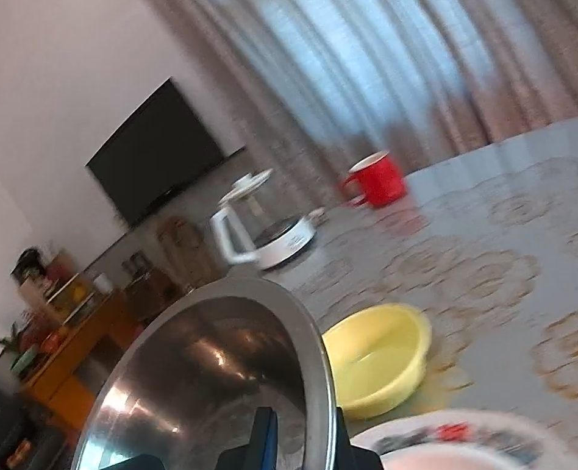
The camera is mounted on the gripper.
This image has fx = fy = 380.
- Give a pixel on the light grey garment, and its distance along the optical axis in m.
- Not visible
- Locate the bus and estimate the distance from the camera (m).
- Can't see any bus
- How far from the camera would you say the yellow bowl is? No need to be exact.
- 0.3 m
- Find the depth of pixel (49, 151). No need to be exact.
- 2.5 m
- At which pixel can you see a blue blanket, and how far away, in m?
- Not visible
